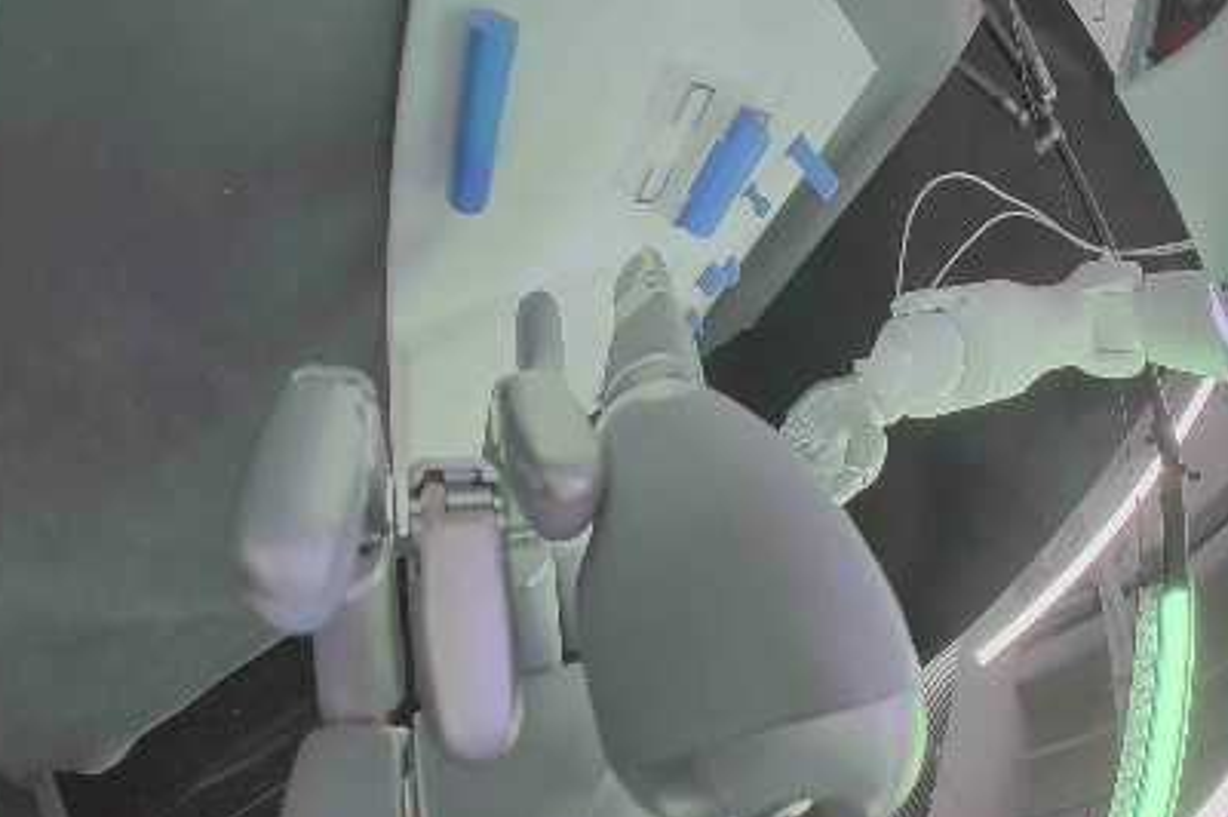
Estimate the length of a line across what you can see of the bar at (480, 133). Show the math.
Real size: about 5.0 cm
Edge pixels: (473, 214), (492, 12)
Apparent size = sqrt((492 - 473)^2 + (214 - 12)^2) = 203 px
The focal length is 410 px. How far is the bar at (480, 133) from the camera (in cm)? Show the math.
Distance from the camera = focal length * real size / apparent size = 410 * 5.0 / 203 = 10.1 cm
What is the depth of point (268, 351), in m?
0.115
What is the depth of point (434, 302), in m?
0.163
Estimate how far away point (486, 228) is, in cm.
15.4
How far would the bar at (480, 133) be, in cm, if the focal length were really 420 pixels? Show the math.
Distance from the camera = focal length * real size / apparent size = 420 * 5.0 / 203 = 10.3 cm
